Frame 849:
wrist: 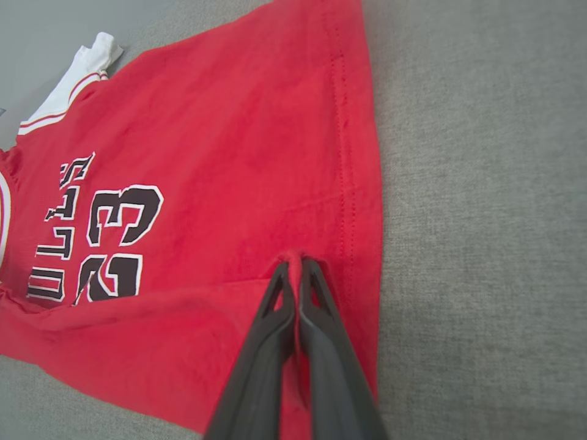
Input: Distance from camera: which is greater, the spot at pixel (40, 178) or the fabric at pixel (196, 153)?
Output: spot at pixel (40, 178)
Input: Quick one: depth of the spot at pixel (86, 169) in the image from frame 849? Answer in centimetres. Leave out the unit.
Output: 22.8
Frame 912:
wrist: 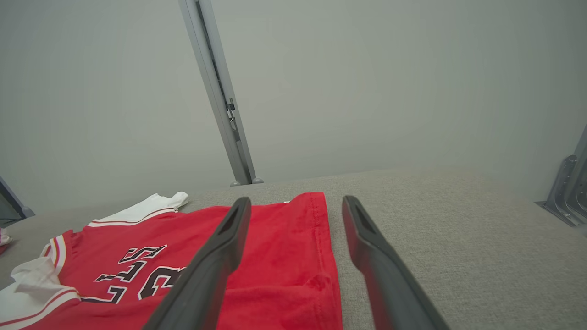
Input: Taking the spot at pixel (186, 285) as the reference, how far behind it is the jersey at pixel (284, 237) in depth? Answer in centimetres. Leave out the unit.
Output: 19.5
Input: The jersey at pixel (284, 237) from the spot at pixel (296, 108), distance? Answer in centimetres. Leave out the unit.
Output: 45.7
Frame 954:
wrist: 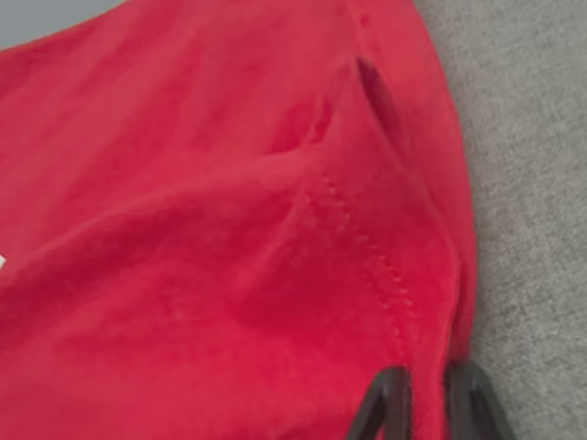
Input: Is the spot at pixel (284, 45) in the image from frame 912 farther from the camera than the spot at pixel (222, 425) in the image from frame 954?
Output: Yep
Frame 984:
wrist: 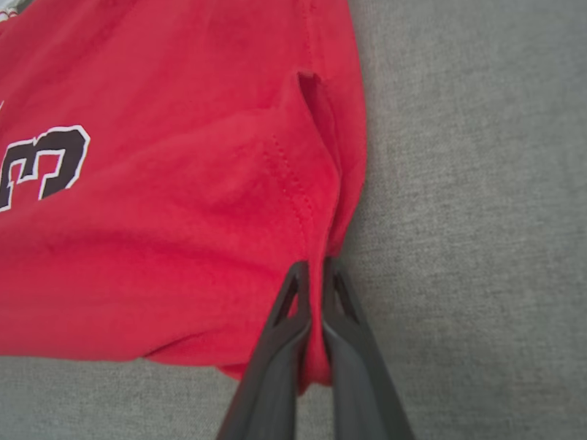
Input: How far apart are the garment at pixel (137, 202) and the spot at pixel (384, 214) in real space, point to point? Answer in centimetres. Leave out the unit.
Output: 9.3
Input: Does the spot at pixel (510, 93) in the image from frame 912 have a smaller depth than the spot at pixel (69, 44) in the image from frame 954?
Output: Nope
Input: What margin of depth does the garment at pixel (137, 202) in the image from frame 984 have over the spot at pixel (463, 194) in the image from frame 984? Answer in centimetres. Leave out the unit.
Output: 4.0
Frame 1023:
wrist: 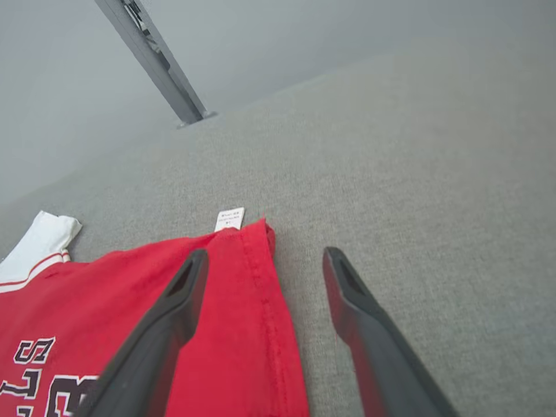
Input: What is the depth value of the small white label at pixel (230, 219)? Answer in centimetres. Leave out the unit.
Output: 25.2
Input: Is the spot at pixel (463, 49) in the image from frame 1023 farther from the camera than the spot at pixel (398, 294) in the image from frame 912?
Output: Yep
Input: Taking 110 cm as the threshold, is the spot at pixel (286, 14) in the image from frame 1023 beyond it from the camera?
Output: Nope
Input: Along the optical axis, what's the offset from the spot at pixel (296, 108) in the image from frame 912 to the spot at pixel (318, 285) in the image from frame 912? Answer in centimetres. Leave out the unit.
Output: -43.4
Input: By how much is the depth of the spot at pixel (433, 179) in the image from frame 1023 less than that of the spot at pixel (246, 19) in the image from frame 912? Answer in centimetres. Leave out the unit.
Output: 33.1
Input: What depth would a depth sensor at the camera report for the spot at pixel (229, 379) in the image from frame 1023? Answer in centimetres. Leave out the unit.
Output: 16.5
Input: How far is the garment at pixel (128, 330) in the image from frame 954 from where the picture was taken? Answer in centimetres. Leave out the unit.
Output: 13.3
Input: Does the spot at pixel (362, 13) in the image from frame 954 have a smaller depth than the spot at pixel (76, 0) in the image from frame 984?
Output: Yep
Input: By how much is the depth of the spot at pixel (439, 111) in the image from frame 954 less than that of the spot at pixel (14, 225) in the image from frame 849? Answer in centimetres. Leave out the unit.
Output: 14.6
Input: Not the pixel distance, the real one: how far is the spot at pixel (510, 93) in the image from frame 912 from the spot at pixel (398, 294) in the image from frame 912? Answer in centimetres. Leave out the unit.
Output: 76.3
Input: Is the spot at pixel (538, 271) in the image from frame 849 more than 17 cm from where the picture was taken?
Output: Nope
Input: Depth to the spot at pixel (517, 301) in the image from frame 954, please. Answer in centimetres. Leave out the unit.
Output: 9.8
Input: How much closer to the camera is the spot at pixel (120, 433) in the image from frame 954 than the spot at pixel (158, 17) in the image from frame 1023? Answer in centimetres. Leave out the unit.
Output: 42.8
